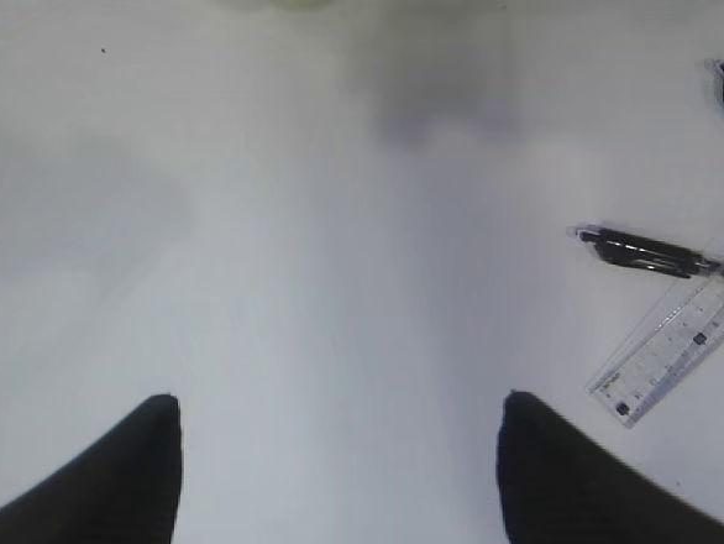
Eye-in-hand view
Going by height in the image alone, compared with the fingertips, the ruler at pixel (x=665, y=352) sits higher.
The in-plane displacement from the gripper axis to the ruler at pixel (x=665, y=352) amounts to 16 cm to the right and 7 cm down.
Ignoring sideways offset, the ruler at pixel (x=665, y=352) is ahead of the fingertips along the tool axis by 17 cm.
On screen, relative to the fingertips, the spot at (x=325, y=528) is lower.
